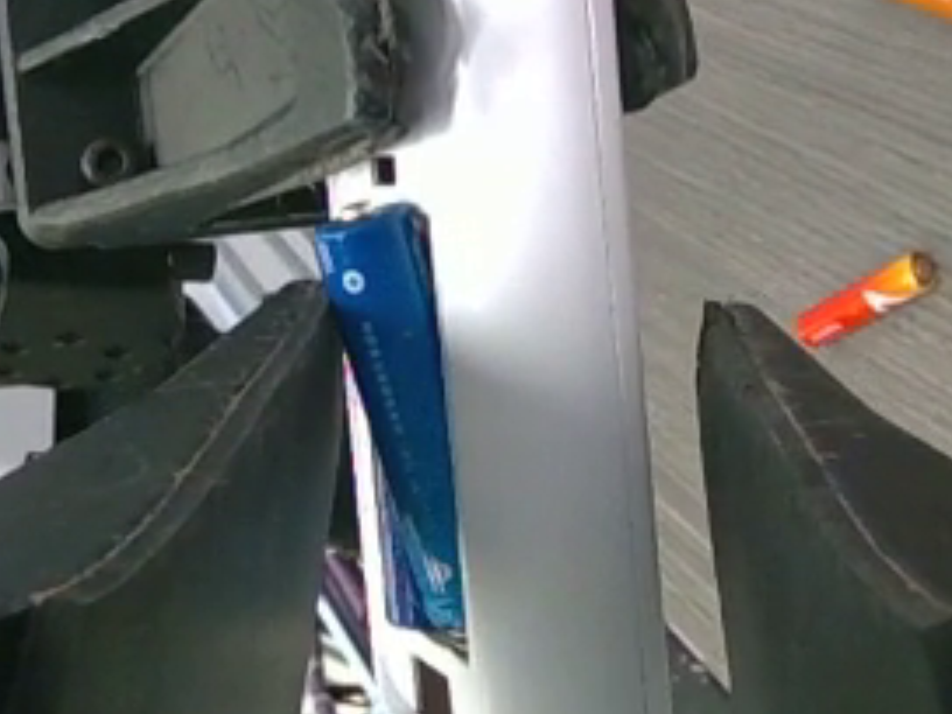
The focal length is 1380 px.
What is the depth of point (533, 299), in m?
0.13
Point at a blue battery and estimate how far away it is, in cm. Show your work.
Location: (390, 404)
Opposite edges: (370, 214), (416, 628)
Apparent size = sqrt((416 - 370)**2 + (628 - 214)**2) = 417 px
Actual size ~ 4.5 cm
Depth = focal length * actual size / apparent size = 1380 * 4.5 / 417 = 14.9 cm
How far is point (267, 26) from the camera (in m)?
0.14
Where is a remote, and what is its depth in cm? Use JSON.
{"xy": [512, 89], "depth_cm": 12.8}
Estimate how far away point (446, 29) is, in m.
0.13
